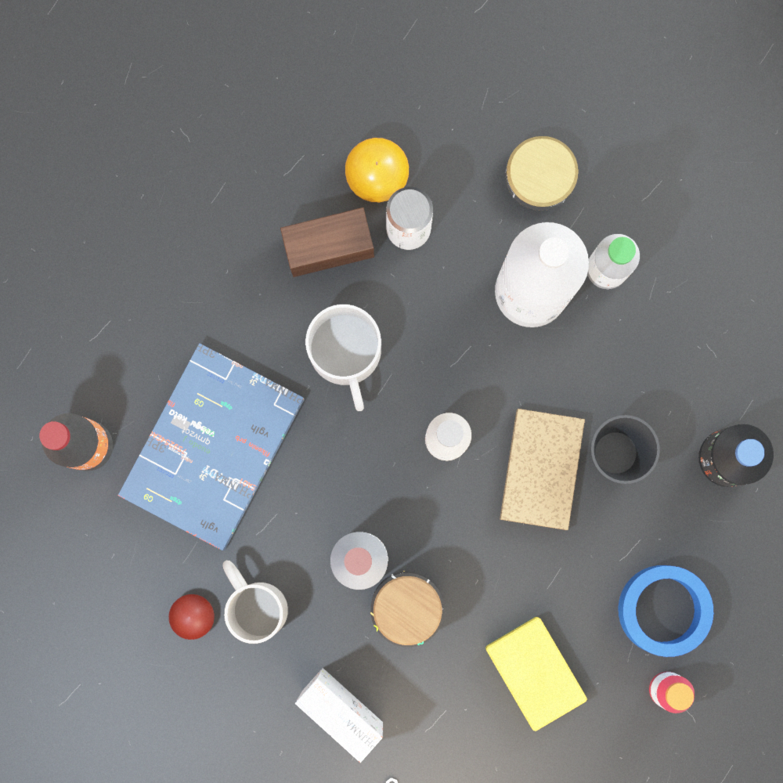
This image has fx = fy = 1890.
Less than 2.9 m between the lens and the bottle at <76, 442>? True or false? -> True
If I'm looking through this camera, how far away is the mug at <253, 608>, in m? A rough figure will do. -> 2.2 m
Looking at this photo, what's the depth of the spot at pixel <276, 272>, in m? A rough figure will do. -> 2.3 m
